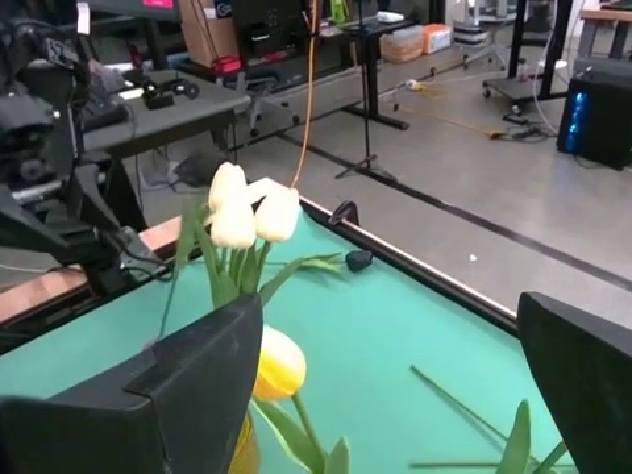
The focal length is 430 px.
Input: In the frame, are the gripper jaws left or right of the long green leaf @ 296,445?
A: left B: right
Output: B: right
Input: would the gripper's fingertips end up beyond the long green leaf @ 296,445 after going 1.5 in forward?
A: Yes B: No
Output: B: No
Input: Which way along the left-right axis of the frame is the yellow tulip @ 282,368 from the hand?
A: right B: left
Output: B: left
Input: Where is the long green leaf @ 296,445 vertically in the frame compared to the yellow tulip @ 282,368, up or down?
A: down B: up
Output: A: down
